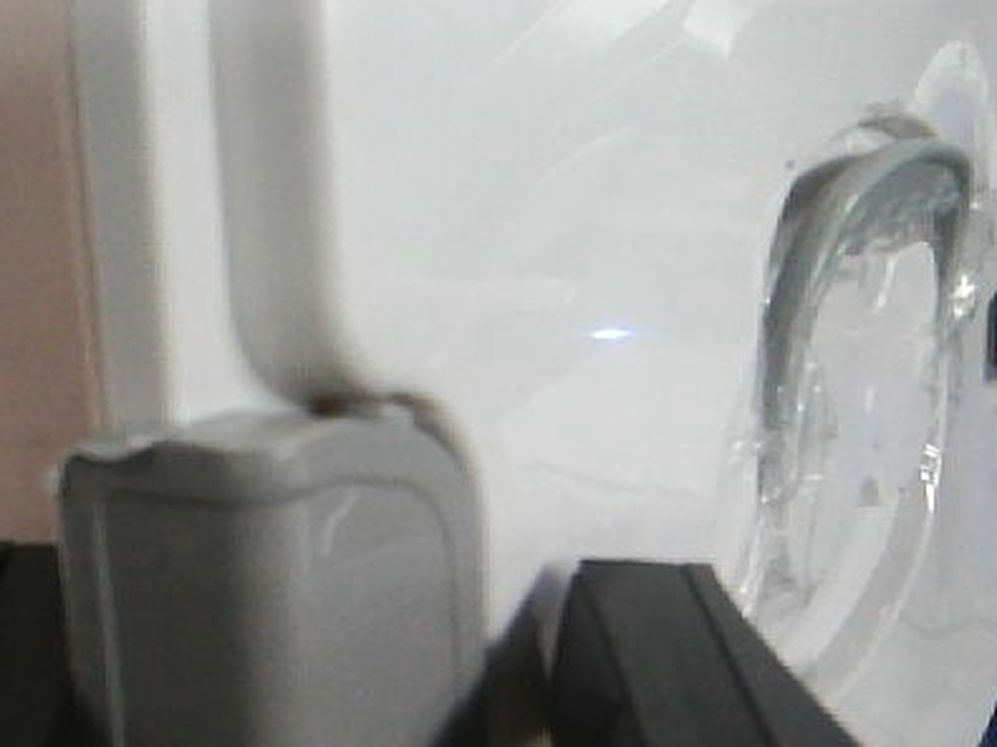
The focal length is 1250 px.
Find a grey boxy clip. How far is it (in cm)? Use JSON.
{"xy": [278, 601], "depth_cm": 8.5}
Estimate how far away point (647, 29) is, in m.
0.13
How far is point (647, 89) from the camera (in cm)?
13.5
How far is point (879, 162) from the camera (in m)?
0.19
